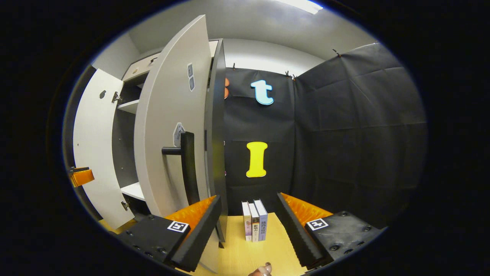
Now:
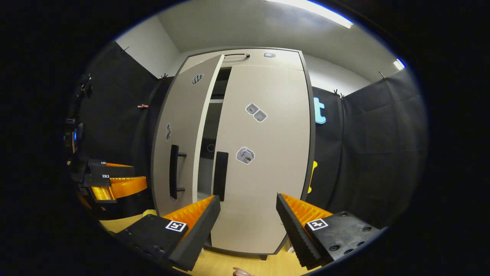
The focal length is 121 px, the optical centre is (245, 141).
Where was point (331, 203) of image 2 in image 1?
[293, 187]
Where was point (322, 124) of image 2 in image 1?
[269, 105]
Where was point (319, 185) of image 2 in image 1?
[274, 167]
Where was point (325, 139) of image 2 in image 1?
[274, 120]
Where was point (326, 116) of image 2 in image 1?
[274, 97]
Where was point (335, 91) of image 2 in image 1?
[286, 73]
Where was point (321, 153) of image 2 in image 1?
[270, 133]
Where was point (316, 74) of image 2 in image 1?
[266, 58]
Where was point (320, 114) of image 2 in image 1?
[267, 95]
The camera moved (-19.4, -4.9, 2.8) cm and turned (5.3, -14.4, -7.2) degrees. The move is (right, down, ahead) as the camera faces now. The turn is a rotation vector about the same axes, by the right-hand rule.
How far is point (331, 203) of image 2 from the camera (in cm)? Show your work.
Same point in image 1: (293, 187)
Lens distortion: too large to triangulate
Estimated depth ≈ 78.2 cm
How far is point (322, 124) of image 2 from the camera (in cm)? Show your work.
Same point in image 1: (269, 105)
Lens distortion: too large to triangulate
Estimated depth ≈ 93.9 cm
